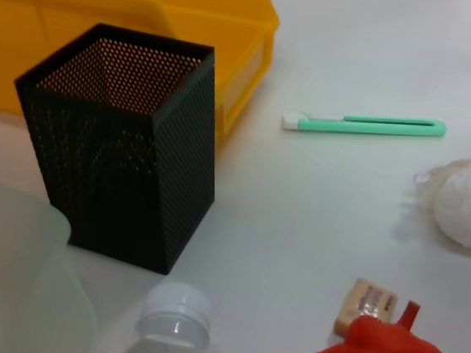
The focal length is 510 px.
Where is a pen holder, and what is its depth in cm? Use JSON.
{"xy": [122, 143], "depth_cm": 23.5}
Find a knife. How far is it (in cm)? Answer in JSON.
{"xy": [364, 125], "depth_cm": 39.7}
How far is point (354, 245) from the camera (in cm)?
31.3
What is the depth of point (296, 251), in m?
0.31
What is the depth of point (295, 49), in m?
0.51
